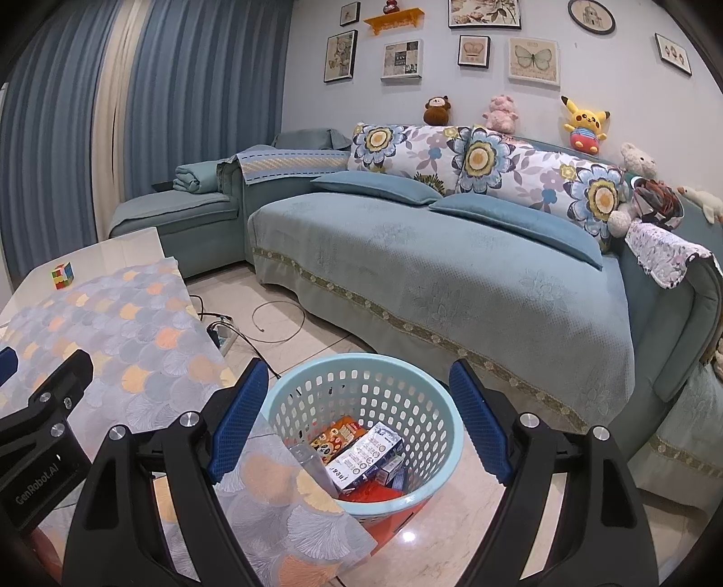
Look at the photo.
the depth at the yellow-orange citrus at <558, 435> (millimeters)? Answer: I can't spot any yellow-orange citrus.
In this picture, how far from the camera is the pale blue basket (millimeters)? Answer: I'd say 393 mm.
Locate an orange packet and estimate the distance from the camera (millimeters). Answer: <337, 436>, 446 mm
